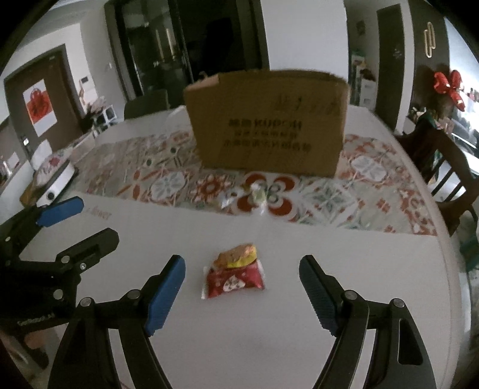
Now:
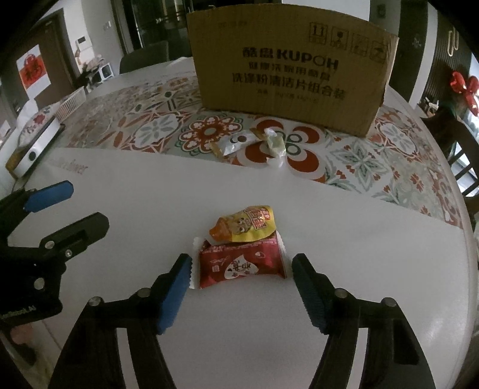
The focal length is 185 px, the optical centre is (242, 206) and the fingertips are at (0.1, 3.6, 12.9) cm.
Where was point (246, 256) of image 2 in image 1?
[236, 276]
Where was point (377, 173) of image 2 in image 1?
[342, 206]
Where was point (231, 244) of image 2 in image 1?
[227, 269]
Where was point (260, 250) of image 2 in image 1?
[245, 271]
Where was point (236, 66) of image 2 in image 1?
[225, 135]
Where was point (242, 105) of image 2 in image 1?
[233, 163]
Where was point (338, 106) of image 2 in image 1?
[307, 157]
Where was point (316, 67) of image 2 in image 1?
[285, 129]
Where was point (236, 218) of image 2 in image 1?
[230, 253]
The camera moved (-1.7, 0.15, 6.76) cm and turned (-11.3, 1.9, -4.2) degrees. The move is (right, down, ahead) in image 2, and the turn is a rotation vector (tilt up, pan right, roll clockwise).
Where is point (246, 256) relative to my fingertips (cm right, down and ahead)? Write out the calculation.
Match in image 1: (236, 276)
Lens distortion: too large to triangulate
Estimated depth ≈ 10.8 cm
Right of the camera = (x − centre x) × depth ÷ focal length = (246 − 242) × 10.8 ÷ 185 = 0.2 cm
Down from the camera = (y − centre y) × depth ÷ focal length = (256 − 206) × 10.8 ÷ 185 = 2.9 cm
From the fingertips = (right, down, depth) − fingertips = (0.2, 2.9, 10.8) − (0.1, 3.6, 12.9) = (0.1, -0.7, -2.1) cm
Is that point where the fingertips would close? maybe
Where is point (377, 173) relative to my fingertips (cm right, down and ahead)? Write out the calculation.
Match in image 1: (342, 206)
Lens distortion: too large to triangulate
Estimated depth ≈ 16.1 cm
Right of the camera ≈ 14.7 cm
Down from the camera ≈ -3.6 cm
From the fingertips = (right, down, depth) − fingertips = (14.7, -3.6, 16.1) − (0.1, 3.6, 12.9) = (14.6, -7.2, 3.2) cm
Is that point where the fingertips would close? no
